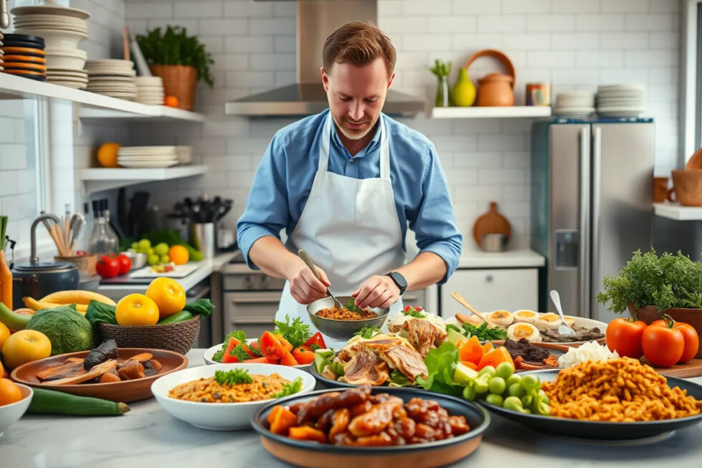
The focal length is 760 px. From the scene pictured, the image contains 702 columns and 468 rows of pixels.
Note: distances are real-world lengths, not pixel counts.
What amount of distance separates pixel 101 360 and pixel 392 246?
4.35 feet

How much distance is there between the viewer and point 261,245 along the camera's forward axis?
2.70m

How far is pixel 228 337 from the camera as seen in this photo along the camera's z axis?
2049mm

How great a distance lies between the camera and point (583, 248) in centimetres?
498

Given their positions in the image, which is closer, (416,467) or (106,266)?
(416,467)

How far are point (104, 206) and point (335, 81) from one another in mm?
2560

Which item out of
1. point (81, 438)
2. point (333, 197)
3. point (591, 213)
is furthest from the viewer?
point (591, 213)

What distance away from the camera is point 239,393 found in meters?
1.61

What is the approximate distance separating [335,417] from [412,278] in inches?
49.5

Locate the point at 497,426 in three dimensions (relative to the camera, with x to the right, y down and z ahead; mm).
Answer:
(314, 410, 1632)

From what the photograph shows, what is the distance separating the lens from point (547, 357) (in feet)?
6.22

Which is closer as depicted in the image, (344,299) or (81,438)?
(81,438)

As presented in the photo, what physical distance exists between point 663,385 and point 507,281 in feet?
11.3

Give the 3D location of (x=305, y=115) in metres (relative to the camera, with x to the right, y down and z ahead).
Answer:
(-0.32, -0.83, 5.34)

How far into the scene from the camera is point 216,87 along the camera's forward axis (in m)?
5.53

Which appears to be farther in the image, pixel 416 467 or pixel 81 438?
pixel 81 438

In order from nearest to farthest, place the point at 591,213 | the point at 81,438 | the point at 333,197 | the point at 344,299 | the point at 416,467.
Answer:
the point at 416,467, the point at 81,438, the point at 344,299, the point at 333,197, the point at 591,213

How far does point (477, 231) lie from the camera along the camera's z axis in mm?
5526

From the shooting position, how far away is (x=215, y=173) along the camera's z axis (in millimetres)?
5590

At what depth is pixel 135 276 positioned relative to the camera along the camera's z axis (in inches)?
168

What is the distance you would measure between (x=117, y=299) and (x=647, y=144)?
3411 millimetres

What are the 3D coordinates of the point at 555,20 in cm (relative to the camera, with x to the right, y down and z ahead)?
(145, -152, 542)

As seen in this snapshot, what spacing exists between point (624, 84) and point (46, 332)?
4394 mm
